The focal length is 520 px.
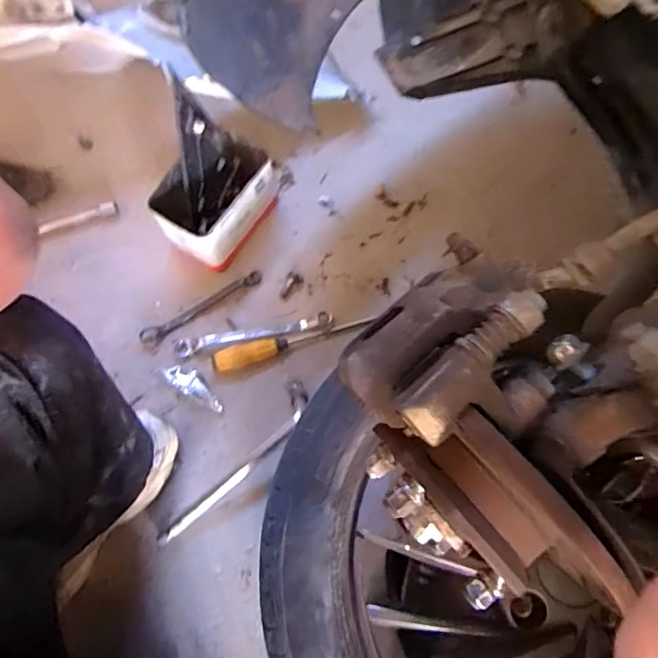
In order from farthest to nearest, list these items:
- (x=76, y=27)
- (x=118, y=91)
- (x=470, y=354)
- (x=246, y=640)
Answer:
(x=118, y=91) → (x=76, y=27) → (x=246, y=640) → (x=470, y=354)

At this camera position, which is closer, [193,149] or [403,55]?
[403,55]

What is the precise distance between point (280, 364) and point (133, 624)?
36.1cm

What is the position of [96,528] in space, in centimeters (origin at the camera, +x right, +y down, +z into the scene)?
(-24.6, 21.1, 55.5)

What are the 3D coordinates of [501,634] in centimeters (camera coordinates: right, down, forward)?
(15.7, 27.7, 47.4)

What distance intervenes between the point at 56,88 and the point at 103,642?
0.846 m

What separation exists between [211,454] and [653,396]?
1.881ft

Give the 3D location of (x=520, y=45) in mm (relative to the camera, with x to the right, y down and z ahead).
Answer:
(213, -315, 580)

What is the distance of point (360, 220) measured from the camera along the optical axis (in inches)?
32.39

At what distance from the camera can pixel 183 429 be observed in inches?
28.69

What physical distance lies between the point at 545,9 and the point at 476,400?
427mm

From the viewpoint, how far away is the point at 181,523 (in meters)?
0.661

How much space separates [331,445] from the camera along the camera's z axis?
51.8 centimetres

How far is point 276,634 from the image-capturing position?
0.483 metres

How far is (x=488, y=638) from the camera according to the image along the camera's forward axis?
1.549ft

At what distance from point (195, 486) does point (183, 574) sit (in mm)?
106

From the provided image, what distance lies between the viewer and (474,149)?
0.852m

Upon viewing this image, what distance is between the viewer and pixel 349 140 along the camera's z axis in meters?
0.881

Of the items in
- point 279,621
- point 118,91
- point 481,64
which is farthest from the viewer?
point 118,91

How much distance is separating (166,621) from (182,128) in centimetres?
64.1

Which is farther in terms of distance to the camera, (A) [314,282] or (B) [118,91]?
(B) [118,91]

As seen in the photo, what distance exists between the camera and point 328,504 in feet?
1.651

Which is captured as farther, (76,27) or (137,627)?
(76,27)
